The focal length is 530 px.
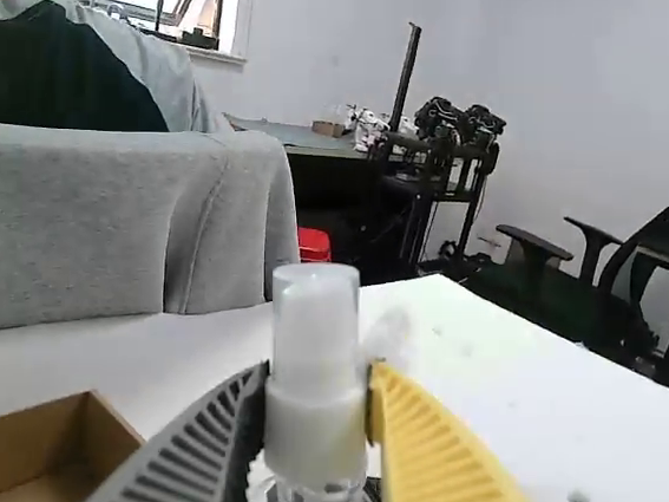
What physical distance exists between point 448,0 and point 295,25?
36.13 inches

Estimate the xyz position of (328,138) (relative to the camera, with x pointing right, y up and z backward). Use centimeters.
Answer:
(-2.6, 49.4, -235.9)

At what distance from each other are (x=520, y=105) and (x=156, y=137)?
8.704 ft

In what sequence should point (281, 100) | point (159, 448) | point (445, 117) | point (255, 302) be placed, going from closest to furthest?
point (159, 448), point (255, 302), point (445, 117), point (281, 100)

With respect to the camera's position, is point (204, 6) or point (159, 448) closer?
point (159, 448)

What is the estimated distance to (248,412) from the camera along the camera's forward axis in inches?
4.26

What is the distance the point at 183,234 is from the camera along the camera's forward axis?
540mm

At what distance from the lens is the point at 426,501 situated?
82 millimetres

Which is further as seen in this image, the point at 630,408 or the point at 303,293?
the point at 630,408

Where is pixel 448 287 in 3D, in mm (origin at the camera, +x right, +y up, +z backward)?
(158, -51, -734)

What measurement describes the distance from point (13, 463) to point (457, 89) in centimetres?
306.8

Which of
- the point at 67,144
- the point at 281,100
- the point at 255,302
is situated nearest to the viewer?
the point at 67,144

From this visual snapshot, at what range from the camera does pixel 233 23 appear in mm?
2618

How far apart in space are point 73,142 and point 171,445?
1.296 ft

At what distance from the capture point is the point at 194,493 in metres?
0.083

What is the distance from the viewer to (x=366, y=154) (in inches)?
87.64

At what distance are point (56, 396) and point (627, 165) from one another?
8.331 feet

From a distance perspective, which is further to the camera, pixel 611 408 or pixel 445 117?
pixel 445 117

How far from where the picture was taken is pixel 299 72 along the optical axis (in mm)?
2911

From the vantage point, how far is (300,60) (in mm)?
2895

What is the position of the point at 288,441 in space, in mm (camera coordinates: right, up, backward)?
(-10, -41, -113)

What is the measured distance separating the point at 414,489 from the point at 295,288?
4.6 cm

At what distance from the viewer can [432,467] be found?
3.52 inches
